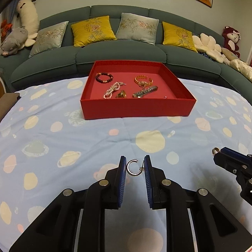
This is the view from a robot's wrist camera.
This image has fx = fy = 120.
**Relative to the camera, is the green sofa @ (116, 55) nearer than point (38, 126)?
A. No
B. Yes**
A

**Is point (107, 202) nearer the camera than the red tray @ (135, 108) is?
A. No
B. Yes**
B

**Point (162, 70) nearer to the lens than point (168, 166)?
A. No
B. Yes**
A

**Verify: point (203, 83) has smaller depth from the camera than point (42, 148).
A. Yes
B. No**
B

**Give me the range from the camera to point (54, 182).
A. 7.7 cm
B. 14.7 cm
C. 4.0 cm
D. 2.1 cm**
B

